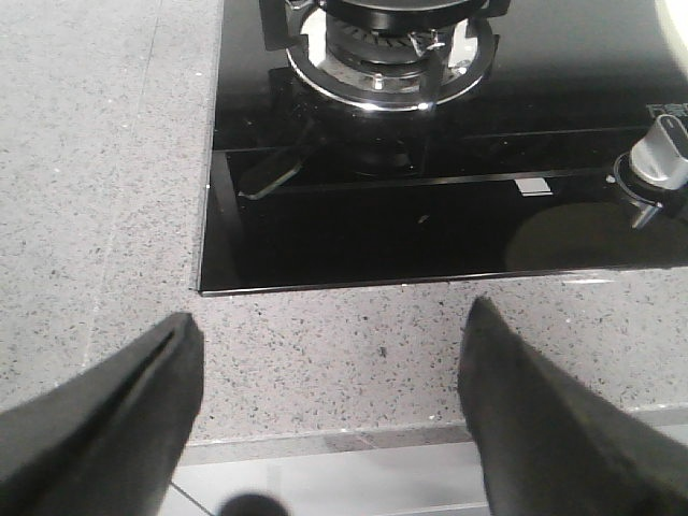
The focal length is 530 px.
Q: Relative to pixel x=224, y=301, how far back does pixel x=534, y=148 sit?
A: 7.6 centimetres
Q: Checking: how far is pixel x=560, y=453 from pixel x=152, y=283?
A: 29.2 centimetres
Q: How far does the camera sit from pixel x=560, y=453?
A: 7.8 centimetres
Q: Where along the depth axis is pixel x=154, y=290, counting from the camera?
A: 32.4 centimetres
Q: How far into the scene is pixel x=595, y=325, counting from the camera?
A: 31.4 centimetres
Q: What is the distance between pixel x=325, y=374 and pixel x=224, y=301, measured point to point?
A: 7.7 centimetres
